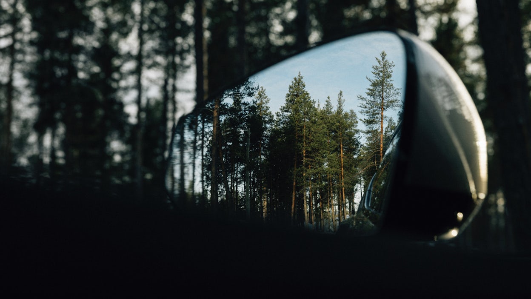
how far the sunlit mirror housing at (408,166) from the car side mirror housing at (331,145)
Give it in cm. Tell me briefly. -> The distance is about 6.3cm.
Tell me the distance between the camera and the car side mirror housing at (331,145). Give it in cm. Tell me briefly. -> 39.8cm.
